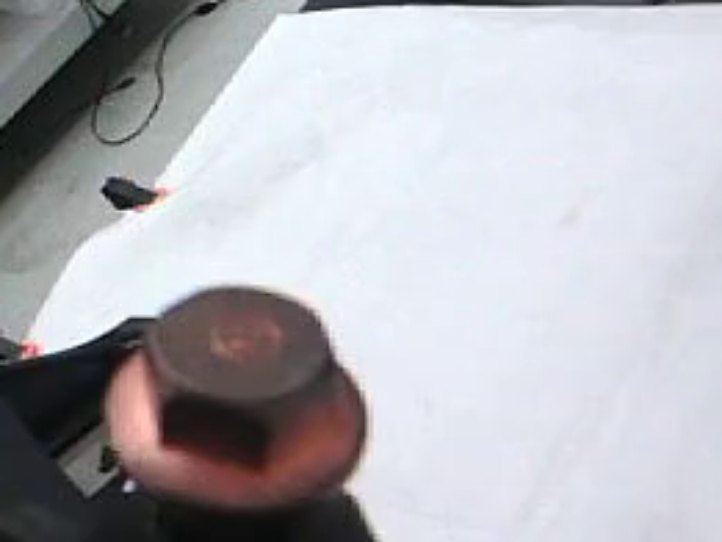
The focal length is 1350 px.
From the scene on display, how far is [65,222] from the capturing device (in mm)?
2172

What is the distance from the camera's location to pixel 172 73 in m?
2.296

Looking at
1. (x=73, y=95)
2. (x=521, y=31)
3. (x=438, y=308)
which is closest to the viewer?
(x=438, y=308)

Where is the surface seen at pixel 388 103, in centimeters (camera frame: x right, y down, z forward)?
(1.5, -9.3, 75.5)

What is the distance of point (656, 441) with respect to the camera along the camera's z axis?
1.700 feet

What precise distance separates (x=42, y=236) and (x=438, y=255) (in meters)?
1.639

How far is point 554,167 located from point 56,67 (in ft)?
6.311

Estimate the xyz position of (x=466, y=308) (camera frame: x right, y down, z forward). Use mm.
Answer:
(46, 16, 617)

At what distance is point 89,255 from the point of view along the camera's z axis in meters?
0.818

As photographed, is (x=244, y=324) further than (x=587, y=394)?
No

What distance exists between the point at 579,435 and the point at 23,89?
205.1 cm

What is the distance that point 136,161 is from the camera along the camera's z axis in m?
2.165

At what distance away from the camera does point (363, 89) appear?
0.777 metres

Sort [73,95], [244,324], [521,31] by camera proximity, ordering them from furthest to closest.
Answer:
[73,95]
[521,31]
[244,324]

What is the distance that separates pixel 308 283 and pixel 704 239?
0.206m

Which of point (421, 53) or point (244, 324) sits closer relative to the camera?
point (244, 324)

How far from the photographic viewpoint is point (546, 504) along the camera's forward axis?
52.6 centimetres

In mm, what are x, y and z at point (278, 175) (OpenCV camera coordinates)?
(-47, -54, 769)

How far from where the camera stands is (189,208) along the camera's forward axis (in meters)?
0.795

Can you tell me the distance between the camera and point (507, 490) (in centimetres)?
54.1

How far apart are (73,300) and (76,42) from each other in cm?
173.8

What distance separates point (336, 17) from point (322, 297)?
0.786ft
